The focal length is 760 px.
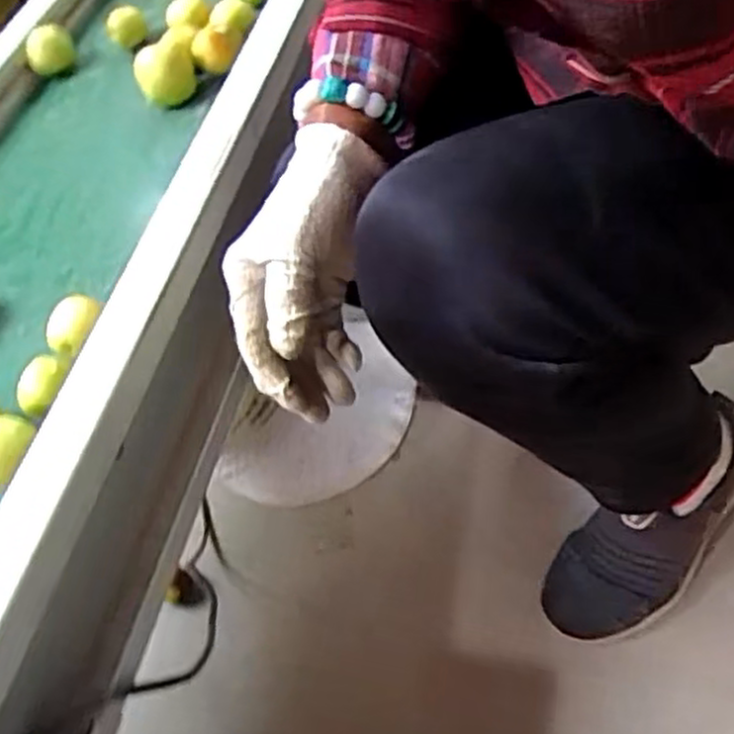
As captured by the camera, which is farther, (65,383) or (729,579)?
(729,579)

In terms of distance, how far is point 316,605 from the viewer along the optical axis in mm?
708

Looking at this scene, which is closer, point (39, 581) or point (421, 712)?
point (39, 581)

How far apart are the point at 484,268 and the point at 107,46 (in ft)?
1.83

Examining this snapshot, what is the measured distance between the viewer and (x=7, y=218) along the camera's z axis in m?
0.60

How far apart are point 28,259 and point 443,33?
1.103 feet

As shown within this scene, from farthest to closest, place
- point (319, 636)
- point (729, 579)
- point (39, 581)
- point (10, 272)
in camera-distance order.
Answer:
point (319, 636), point (729, 579), point (10, 272), point (39, 581)

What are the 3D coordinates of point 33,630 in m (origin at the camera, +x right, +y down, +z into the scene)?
(-0.153, 0.121, 0.346)

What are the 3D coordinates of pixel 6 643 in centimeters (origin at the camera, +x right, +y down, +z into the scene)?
(-15.8, 12.1, 33.1)

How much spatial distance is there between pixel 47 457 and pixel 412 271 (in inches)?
8.84

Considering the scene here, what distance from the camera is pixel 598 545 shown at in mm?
618

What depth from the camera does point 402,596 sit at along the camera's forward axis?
70.9 cm

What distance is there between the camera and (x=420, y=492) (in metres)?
0.77

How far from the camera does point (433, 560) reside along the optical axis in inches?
28.53

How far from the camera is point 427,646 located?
0.68m

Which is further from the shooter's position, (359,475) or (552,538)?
(359,475)

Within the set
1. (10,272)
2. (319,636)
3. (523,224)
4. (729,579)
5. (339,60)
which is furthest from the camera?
(319,636)

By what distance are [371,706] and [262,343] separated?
40.1 centimetres

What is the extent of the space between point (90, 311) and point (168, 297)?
2.26 inches

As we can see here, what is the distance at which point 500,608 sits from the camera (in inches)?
26.96

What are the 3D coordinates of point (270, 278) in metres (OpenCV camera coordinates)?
(-0.048, -0.044, 0.377)

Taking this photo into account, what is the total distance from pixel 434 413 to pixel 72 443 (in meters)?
0.45

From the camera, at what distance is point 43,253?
557mm
